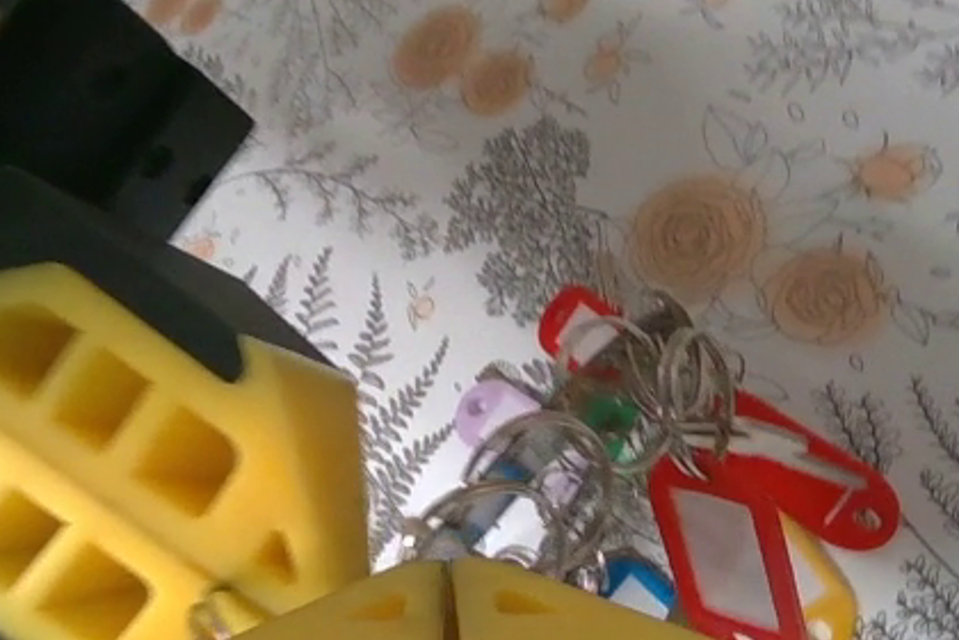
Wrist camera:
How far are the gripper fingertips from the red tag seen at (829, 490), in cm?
13.9 cm
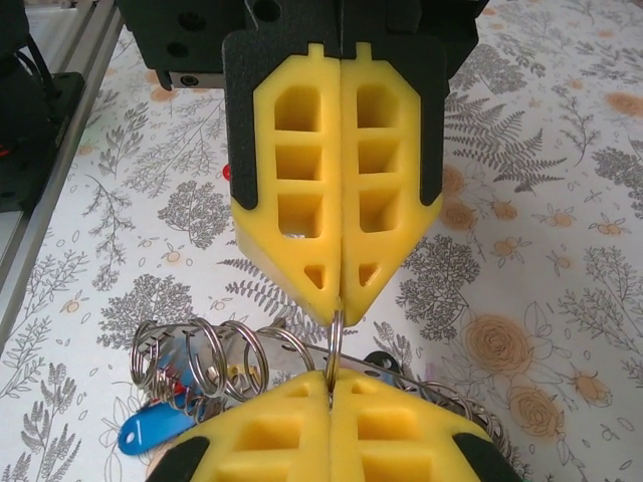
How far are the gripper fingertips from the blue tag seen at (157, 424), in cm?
15.9 cm
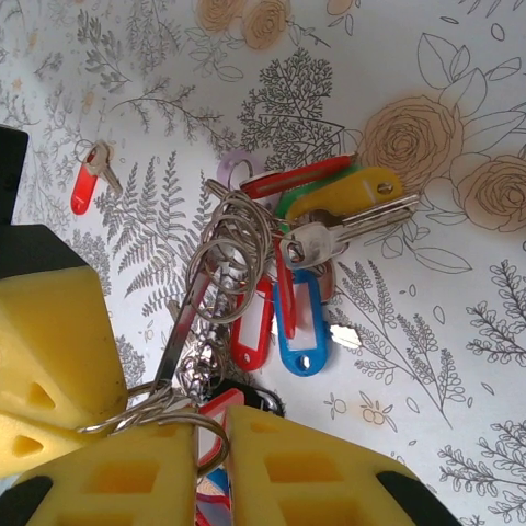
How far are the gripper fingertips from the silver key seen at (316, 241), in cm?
9.4 cm
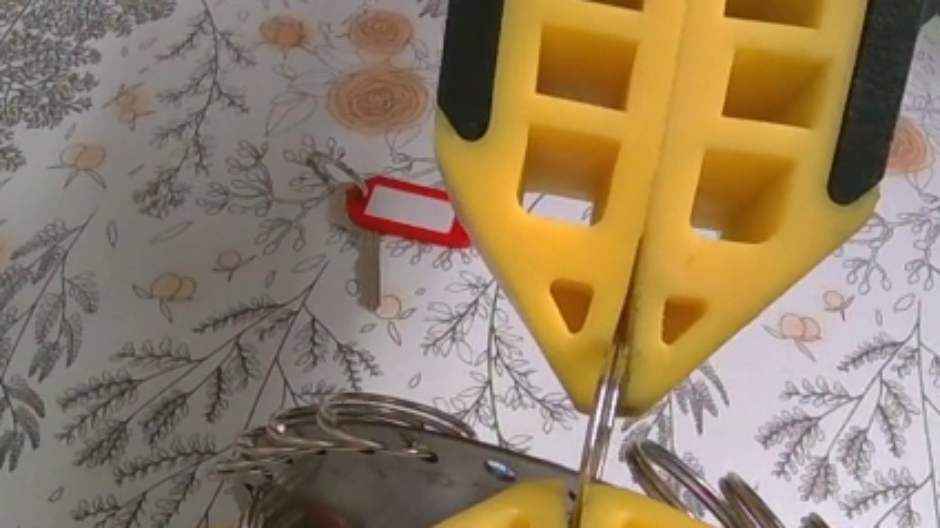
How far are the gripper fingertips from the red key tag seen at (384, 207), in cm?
21.6 cm
